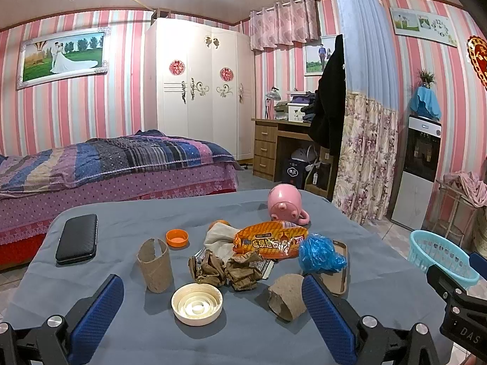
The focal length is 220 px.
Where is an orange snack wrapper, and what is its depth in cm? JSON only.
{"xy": [277, 239], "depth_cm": 36.2}
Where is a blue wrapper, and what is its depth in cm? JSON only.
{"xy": [318, 255], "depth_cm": 28.0}
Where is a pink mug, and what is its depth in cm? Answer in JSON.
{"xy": [284, 198], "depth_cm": 43.5}
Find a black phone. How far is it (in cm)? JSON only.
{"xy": [79, 238], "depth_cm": 36.9}
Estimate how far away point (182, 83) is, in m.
2.389
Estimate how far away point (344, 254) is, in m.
0.340
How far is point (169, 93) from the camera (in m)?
2.369
